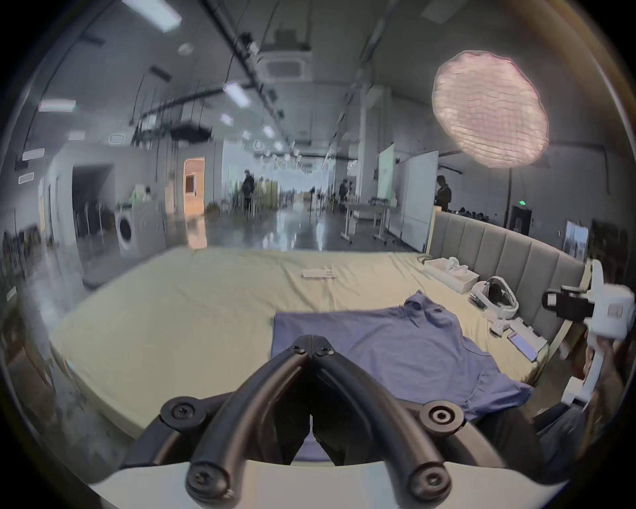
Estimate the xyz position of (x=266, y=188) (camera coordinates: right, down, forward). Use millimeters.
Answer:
(-1989, -2582, 6786)

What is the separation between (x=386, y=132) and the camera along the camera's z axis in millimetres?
5372

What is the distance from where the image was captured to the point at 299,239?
11.772 feet

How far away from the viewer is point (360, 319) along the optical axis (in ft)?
1.875

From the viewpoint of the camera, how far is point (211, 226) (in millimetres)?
4414

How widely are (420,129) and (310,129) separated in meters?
4.430

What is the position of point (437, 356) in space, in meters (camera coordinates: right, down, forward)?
(0.332, 0.281, 0.410)

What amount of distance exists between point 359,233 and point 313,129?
528.2 centimetres

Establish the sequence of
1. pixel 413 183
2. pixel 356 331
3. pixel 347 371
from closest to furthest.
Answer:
pixel 347 371 < pixel 356 331 < pixel 413 183

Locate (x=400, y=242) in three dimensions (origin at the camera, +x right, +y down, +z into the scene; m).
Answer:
(1.751, -0.285, 3.756)

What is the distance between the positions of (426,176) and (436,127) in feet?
19.258

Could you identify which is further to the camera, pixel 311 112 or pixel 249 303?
pixel 311 112

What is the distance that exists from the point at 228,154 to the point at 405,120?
6.958m

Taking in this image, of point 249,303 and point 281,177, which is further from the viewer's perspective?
point 281,177

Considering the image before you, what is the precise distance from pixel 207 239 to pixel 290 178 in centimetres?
471.9

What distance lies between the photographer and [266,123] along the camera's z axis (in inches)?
238.74

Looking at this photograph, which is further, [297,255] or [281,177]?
[281,177]

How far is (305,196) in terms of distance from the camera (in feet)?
23.776

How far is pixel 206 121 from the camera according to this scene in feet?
17.087

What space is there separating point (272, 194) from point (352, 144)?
381.9cm

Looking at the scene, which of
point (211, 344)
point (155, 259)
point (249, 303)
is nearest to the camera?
point (211, 344)

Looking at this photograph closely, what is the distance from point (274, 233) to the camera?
3969 mm

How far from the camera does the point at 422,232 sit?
2896mm
